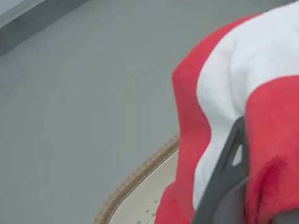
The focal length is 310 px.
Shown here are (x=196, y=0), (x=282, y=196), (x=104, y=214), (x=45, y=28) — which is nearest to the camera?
(x=282, y=196)

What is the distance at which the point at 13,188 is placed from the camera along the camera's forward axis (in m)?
0.57

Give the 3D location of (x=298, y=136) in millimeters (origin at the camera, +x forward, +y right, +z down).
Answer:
(68, 35, 6)

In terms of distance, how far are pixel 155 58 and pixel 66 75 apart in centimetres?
17.4

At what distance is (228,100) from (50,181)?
49.0cm

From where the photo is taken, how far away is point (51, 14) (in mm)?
750

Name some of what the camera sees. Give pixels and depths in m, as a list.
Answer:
- basket (120, 200): 0.304 m

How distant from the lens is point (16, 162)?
590 millimetres

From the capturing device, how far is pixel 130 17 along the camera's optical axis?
659 millimetres

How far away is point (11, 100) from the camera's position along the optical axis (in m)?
0.67

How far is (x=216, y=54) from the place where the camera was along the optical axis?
106 millimetres

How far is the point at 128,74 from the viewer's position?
23.19 inches

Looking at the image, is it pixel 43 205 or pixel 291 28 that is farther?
pixel 43 205

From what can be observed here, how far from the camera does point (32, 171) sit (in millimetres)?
568

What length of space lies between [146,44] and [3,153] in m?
0.30

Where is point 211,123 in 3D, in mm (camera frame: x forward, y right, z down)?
(110, 22, 4)

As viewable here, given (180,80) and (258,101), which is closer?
(258,101)

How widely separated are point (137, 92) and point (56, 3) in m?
0.34
